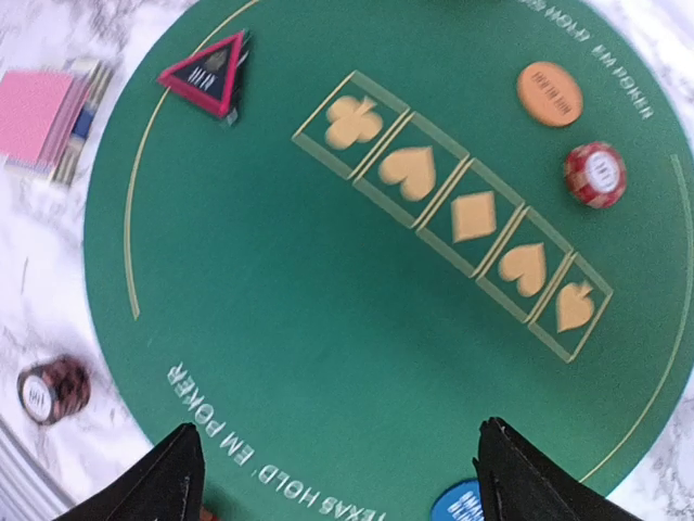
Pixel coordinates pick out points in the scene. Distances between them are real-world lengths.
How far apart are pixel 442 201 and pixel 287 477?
0.188m

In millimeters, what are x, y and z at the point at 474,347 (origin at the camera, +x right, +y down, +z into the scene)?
(79, 52, 204)

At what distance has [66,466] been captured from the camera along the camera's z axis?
0.198 meters

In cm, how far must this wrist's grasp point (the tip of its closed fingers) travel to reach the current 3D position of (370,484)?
13.6

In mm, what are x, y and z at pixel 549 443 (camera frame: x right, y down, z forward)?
(139, 122, 199)

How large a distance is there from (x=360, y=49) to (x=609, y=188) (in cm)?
18.4

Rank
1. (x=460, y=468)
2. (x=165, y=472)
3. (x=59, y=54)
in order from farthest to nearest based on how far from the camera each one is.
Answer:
1. (x=59, y=54)
2. (x=460, y=468)
3. (x=165, y=472)

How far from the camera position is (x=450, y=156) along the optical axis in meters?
0.211

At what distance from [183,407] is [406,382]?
5.24 inches

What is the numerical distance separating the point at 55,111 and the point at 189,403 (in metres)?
0.203

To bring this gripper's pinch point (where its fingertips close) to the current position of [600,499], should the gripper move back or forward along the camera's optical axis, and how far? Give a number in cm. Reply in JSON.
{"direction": "back", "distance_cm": 4.4}

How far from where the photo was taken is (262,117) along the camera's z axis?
0.212 m

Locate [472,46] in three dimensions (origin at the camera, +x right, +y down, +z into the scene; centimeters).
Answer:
(9.1, -14.4, 21.6)

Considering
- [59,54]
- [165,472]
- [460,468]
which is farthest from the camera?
[59,54]

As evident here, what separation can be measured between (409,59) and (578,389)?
0.796 feet

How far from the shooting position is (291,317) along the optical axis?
0.205 metres

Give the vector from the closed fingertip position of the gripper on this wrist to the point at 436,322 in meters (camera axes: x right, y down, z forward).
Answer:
(0.054, -0.015, 0.111)

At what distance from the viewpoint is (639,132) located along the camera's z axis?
21.4 centimetres

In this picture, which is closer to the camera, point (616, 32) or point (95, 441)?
point (95, 441)

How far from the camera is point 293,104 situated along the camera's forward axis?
0.698 ft

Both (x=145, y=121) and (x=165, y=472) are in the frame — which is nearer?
(x=165, y=472)

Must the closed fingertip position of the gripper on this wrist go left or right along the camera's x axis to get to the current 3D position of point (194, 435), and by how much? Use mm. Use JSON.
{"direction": "left", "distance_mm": 40}

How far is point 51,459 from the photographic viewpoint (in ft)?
0.651

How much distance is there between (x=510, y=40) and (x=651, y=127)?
0.139 m

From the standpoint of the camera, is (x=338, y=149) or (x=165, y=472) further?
(x=338, y=149)

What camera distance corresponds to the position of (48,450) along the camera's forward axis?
0.653ft

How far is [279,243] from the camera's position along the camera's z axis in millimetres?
207
